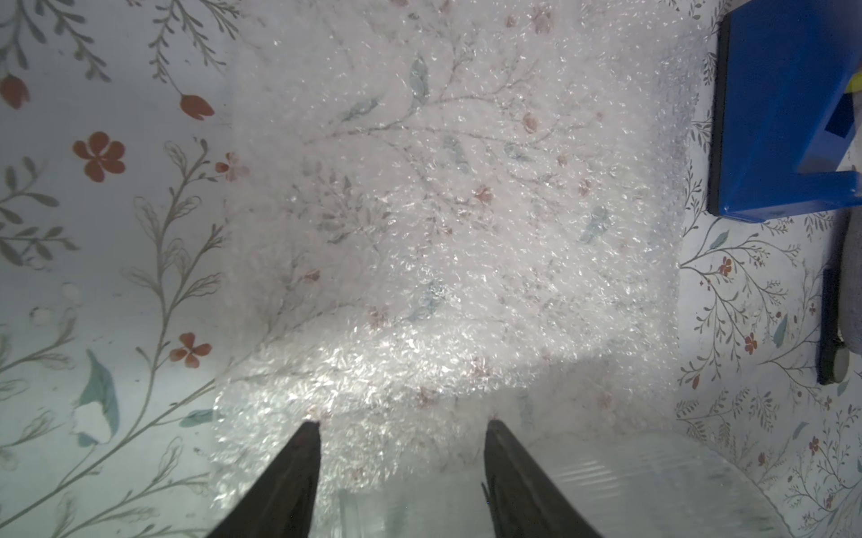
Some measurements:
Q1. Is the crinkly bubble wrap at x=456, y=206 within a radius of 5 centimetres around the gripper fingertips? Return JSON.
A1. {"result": false}

